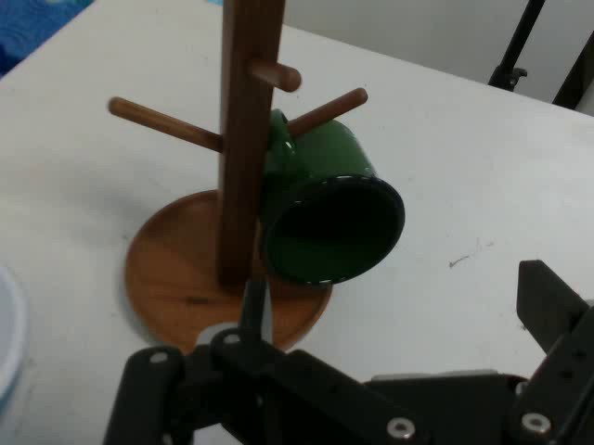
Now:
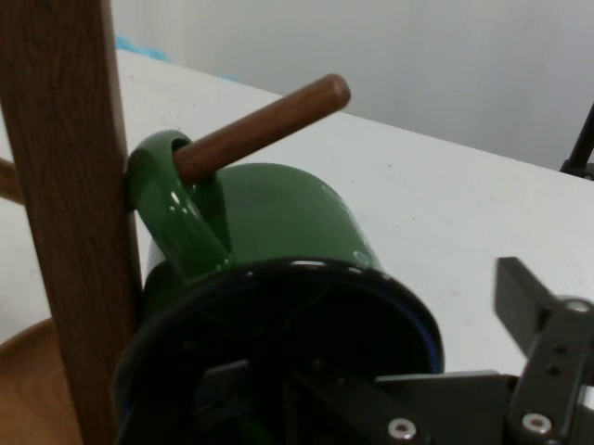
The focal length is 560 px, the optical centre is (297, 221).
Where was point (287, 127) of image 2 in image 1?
[338, 114]
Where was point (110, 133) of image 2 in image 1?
[268, 124]
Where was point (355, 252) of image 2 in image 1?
[366, 168]
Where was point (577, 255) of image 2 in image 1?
[491, 149]
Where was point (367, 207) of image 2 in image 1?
[350, 119]
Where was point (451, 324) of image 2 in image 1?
[407, 199]
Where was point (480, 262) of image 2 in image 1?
[426, 157]
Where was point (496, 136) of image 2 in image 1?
[447, 37]
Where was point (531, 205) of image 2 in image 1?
[464, 113]
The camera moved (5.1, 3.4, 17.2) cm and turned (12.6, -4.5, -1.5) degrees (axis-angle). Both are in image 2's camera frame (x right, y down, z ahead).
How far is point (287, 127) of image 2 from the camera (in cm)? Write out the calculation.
Match in image 1: (338, 114)
Lens distortion: small
Without the rotation = (338, 114) rotated by (-12.6, 4.5, 1.5) degrees = (383, 240)
Disparity in y = 240 − 127 = 113 px
Pixels from centre = 240 − 221 = 19 px
Depth = (focal length × move down − pixels from centre × move ahead) / disparity = (560 × 3.4 − 19 × 17.2) / 113 = (1904 − 326.8) / 113 = 1577.2 / 113 = 14.0 cm
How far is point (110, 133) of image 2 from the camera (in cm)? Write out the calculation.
Match in image 1: (268, 124)
Lens distortion: small
Without the rotation = (268, 124) rotated by (-12.6, 4.5, 1.5) degrees = (313, 248)
Disparity in x = 313 − 110 = 203 px
Pixels from centre = 313 − 297 = 16 px
Depth = (focal length × move right − pixels from centre × move ahead) / disparity = (560 × 5.1 − 16 × 17.2) / 203 = (2856 − 275.2) / 203 = 2580.8 / 203 = 12.7 cm
